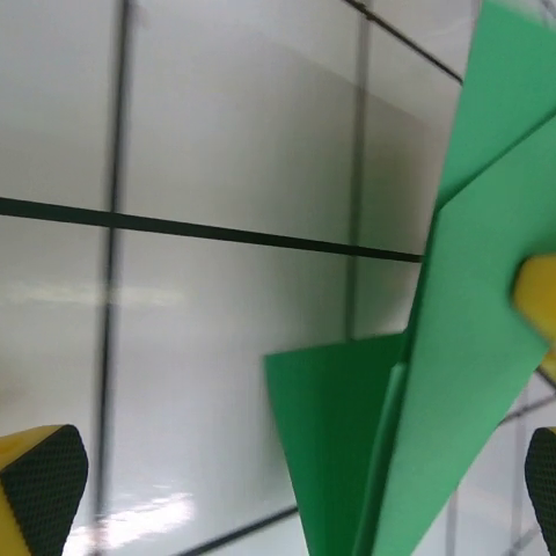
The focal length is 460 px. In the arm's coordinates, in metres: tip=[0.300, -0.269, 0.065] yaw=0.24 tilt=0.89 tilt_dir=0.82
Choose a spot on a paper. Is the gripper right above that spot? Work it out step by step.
Paper: at (475, 349)
Going straight down, the gripper lands at: (165, 394)
Offset right in the image ~ 0.055 m
Offset up in the image ~ 0.015 m
Image right, in the arm's axes = (cos(yaw), sin(yaw)) = (cos(0.24), sin(0.24)) = (0.971, 0.238)
Image up, in the arm's axes = (-sin(yaw), cos(yaw)) = (-0.238, 0.971)
Move = offset right * image right + offset up * image up = 0.055 * (0.971, 0.238) + 0.015 * (-0.238, 0.971) = (0.050, 0.028) m
New position = tip + move = (0.300, -0.269) + (0.050, 0.028) = (0.350, -0.241) m
Distance to move = sqrt(0.050**2 + 0.028**2) = 0.057 m
Lined up (within 0.02 m)? 0.057 >= 0.02, so no
